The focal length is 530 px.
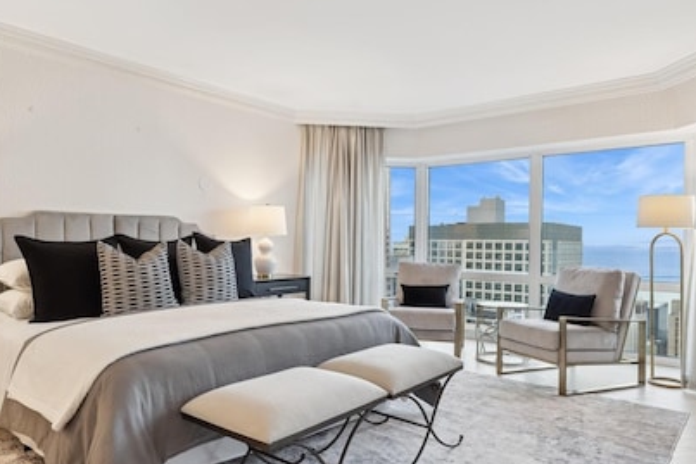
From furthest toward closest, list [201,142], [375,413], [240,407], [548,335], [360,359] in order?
[201,142] > [548,335] > [375,413] > [360,359] > [240,407]

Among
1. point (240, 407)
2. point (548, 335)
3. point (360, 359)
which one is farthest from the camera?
point (548, 335)

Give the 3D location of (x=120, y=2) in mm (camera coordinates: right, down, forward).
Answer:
(-1402, -1403, 3275)

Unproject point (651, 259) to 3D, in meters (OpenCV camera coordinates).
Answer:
(2.67, 0.25, 4.73)

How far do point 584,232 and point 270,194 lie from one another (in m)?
3.32

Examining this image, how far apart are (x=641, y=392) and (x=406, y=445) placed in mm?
2285

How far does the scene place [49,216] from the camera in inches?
150

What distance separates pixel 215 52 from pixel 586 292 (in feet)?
11.7

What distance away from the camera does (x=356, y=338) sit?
3141 millimetres

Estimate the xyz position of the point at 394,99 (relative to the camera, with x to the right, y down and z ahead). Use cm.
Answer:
(47, -134, 547)

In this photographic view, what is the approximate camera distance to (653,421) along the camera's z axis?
11.1ft

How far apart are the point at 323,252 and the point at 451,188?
68.1 inches

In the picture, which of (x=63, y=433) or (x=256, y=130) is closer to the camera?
(x=63, y=433)

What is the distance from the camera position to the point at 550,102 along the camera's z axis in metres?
5.28

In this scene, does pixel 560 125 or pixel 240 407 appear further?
pixel 560 125

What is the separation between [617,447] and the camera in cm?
295

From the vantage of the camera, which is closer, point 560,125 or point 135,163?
point 135,163

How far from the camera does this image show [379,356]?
2.69 m

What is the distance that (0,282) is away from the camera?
341cm

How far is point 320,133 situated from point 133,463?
4559 millimetres

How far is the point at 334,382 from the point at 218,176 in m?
3.42

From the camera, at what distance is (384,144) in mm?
6278

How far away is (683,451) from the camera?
2.93m
